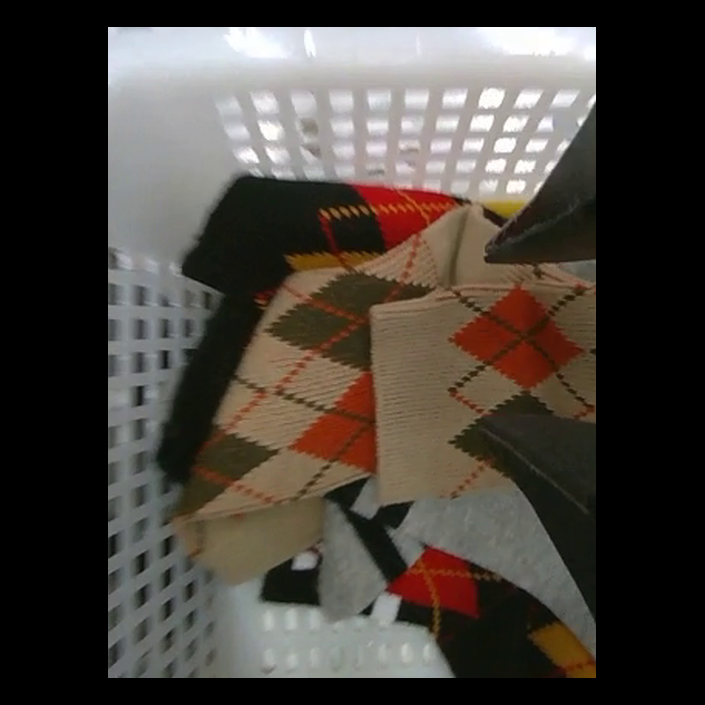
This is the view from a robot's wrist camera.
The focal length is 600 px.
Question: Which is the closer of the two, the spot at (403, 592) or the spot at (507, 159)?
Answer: spot at (507, 159)

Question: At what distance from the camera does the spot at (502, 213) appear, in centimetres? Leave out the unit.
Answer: 21.4

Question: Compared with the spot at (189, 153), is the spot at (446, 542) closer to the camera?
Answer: No.

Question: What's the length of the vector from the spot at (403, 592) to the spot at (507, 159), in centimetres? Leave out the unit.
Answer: 16.3

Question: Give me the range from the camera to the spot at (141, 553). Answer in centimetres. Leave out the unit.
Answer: 20.0

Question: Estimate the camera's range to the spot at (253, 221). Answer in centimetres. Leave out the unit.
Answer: 18.6

